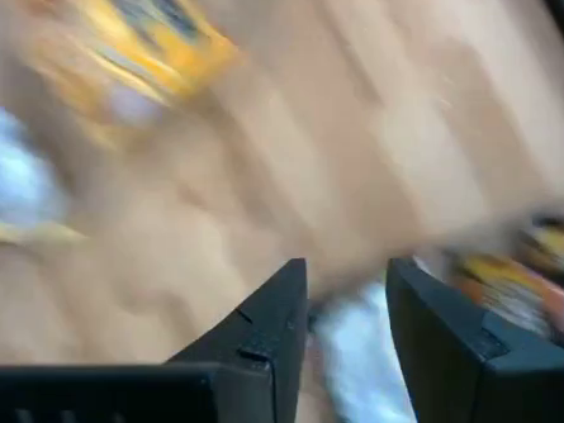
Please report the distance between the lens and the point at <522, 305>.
Somewhere near 20.9 cm.
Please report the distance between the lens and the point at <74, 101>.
Somewhere near 26.6 cm.
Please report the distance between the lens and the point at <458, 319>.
Somewhere near 6.9 cm.
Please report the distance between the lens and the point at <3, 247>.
Somewhere near 31.8 cm.
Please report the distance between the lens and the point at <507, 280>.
Somewhere near 22.0 cm.
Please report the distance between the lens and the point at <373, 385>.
Somewhere near 20.4 cm.
